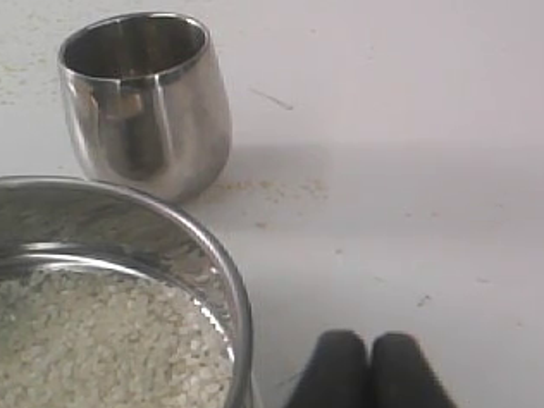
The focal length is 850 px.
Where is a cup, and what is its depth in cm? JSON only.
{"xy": [147, 104], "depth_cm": 36.1}
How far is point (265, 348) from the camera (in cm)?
33.2
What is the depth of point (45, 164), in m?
0.440
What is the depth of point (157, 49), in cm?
41.3
